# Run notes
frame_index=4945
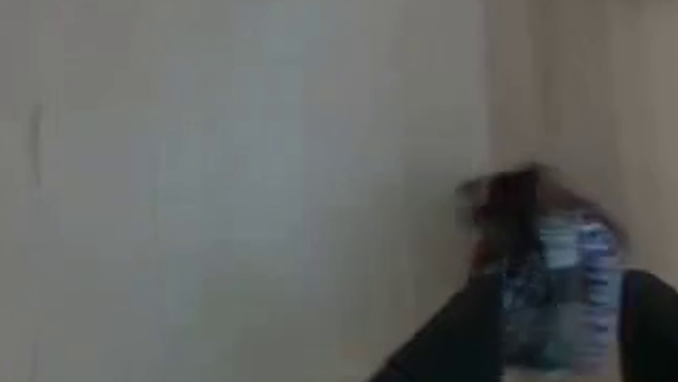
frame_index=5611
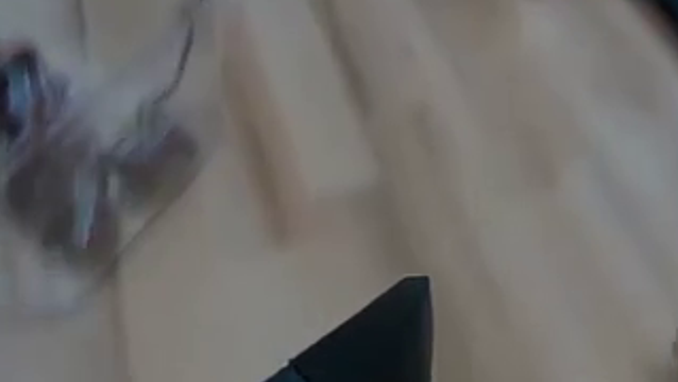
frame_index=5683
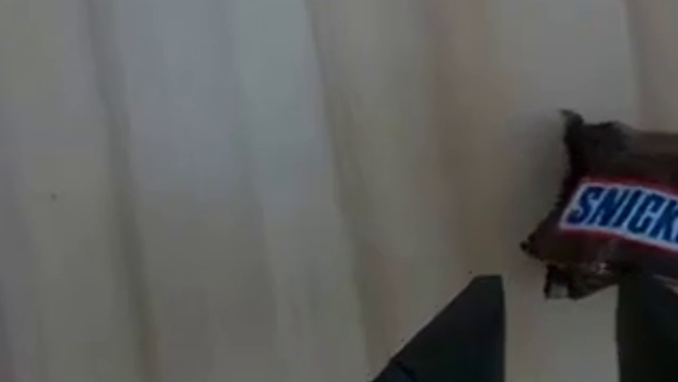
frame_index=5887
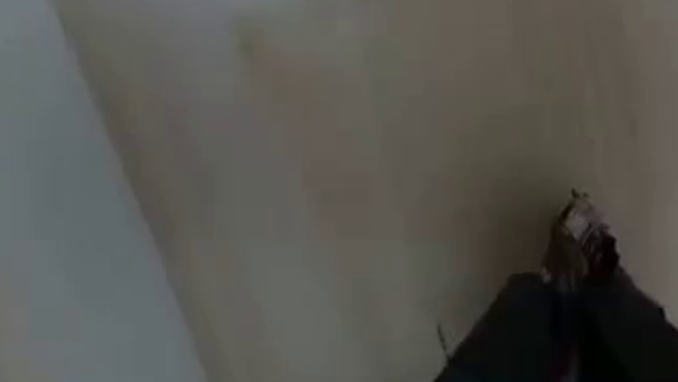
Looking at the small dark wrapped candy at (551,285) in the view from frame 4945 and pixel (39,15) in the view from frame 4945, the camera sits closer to the small dark wrapped candy at (551,285) in the view from frame 4945.
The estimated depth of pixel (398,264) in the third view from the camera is 12.5 centimetres.
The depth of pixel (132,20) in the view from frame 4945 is 15.0 centimetres.
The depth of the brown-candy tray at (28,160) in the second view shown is 38.5 centimetres.
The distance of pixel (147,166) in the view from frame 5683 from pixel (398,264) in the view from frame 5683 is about 4.6 centimetres.
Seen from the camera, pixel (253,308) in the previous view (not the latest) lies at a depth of 12.8 centimetres.
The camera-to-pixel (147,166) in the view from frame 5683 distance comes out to 12.7 centimetres.
